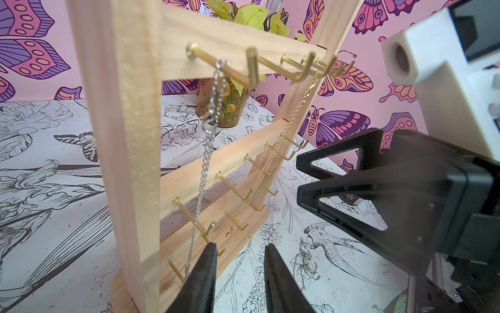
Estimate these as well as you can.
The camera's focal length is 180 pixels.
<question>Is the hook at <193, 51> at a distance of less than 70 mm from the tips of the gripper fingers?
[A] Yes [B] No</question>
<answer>[B]</answer>
